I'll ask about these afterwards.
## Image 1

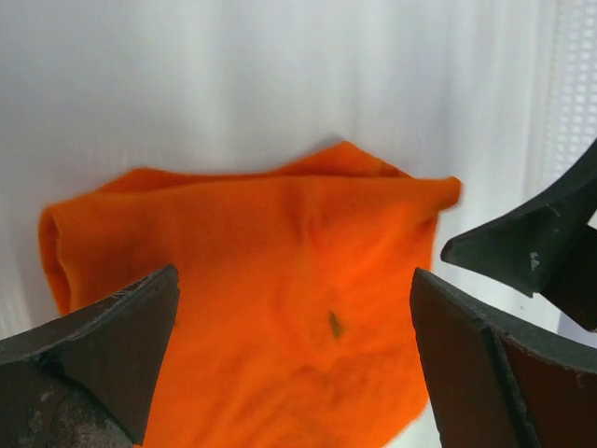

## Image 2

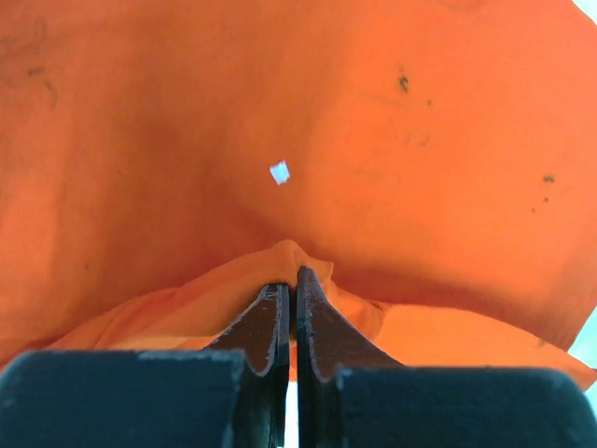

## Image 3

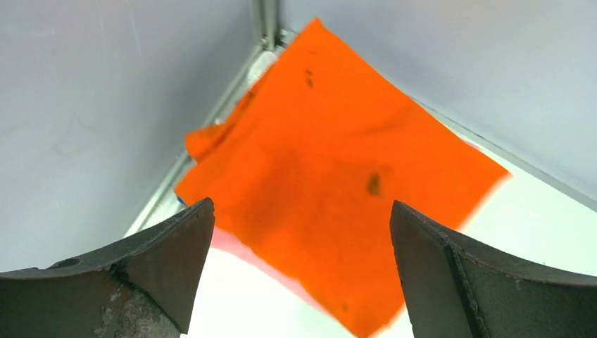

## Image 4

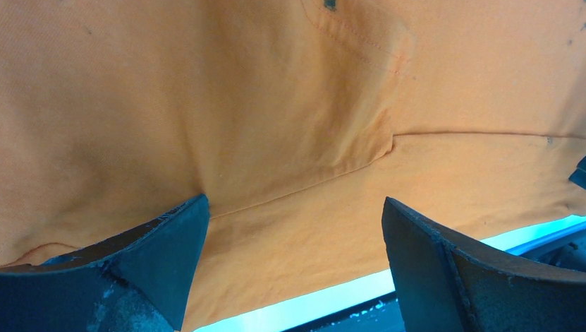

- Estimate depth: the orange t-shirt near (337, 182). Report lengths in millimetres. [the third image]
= 286
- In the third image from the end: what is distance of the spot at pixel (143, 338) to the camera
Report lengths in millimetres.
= 204
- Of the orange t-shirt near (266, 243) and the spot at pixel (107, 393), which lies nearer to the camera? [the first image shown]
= spot at pixel (107, 393)
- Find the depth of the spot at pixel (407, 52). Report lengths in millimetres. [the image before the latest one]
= 363
